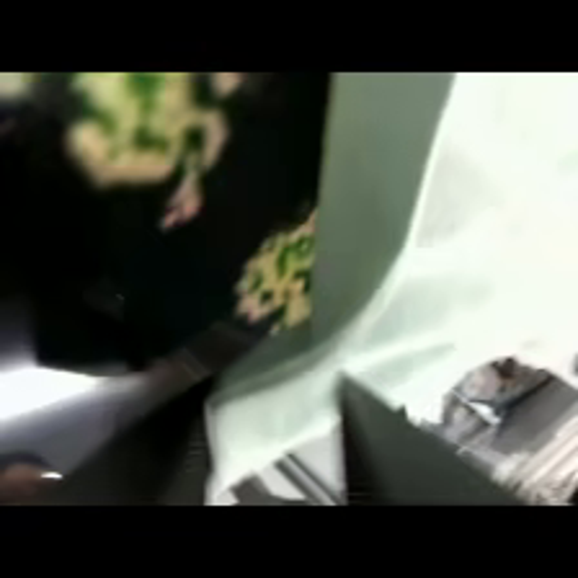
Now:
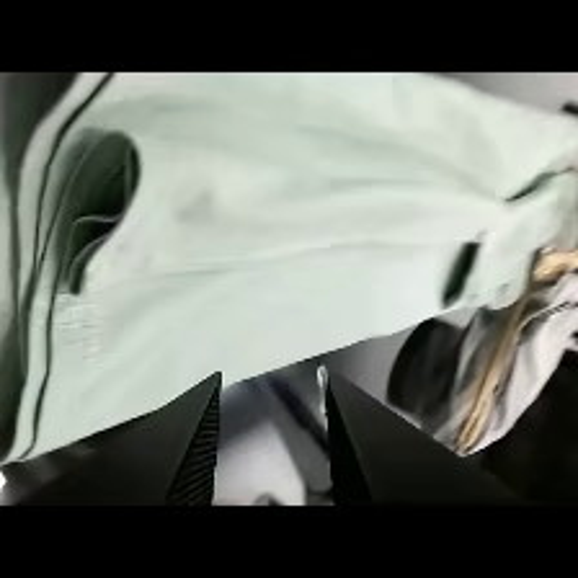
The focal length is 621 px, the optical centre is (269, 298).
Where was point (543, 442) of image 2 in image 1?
out of view
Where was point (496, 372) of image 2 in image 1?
out of view
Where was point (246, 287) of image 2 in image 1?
out of view
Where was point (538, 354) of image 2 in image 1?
out of view
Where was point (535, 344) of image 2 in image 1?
out of view
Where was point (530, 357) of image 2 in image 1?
out of view
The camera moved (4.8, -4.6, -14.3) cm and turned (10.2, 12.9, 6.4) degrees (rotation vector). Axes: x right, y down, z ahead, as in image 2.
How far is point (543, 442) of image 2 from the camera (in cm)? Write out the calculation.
In image 1: out of view, so can't triangulate
Depth by eye ~ 175.7 cm
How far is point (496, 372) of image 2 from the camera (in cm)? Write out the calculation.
In image 1: out of view, so can't triangulate
Depth by eye ~ 97.6 cm
